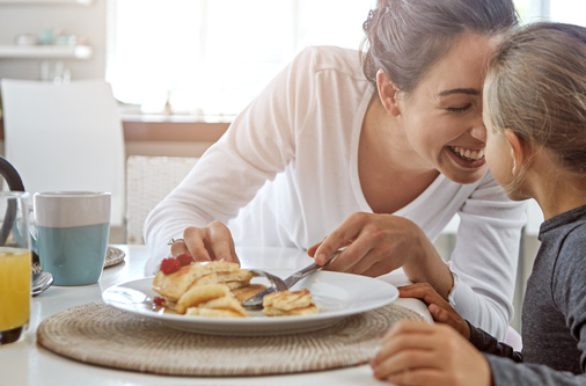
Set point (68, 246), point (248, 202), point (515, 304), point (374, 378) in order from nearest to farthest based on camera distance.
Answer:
point (374, 378) → point (68, 246) → point (248, 202) → point (515, 304)

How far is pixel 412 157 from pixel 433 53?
0.29 m

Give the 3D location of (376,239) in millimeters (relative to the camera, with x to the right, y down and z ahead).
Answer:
(114, 63, 1024)

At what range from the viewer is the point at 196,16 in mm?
5836

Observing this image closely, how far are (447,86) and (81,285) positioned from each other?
2.15ft

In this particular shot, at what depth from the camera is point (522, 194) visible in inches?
42.7

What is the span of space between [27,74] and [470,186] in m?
4.94

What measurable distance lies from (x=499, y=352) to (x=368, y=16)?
784mm

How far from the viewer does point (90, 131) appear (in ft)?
8.37

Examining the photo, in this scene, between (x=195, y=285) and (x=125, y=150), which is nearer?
(x=195, y=285)

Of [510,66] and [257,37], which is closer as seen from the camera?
[510,66]

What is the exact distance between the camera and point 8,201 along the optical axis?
70 cm

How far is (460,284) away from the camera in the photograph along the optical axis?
3.71 ft

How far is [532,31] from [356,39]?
15.8 feet

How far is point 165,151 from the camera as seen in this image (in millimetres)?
2474

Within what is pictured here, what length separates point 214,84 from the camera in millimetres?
5837

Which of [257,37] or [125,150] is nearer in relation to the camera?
[125,150]

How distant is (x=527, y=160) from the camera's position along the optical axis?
40.8 inches

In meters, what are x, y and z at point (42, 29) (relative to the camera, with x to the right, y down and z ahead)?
(-1.87, -1.22, 5.69)

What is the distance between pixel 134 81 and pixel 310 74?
460 cm

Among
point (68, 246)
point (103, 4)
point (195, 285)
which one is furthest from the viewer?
point (103, 4)

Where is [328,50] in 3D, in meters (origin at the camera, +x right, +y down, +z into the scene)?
(0.08, -0.30, 1.60)

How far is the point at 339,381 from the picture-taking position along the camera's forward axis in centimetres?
58
